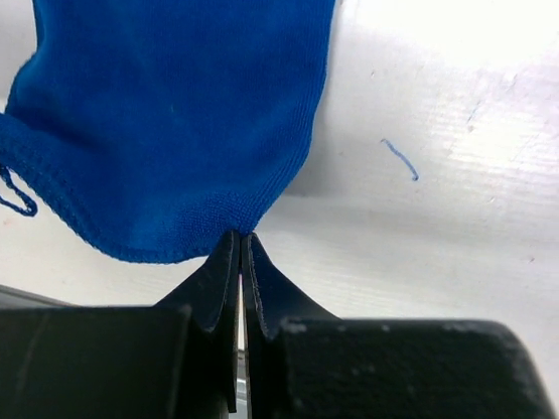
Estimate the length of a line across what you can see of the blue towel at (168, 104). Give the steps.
Physical size ≈ 14.4 cm
Edge pixels: (7, 104), (316, 104)
Size in the image = 316 - 7 = 309 px
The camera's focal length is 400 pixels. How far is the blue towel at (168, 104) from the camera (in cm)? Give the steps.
Distance = focal length × physical size / size in the image = 400 × 14.4 / 309 = 18.6 cm
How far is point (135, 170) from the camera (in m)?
0.190
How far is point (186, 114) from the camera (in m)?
0.183
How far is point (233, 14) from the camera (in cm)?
16.4
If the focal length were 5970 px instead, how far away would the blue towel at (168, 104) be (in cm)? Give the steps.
Distance = focal length × physical size / size in the image = 5970 × 14.4 / 309 = 278.2 cm
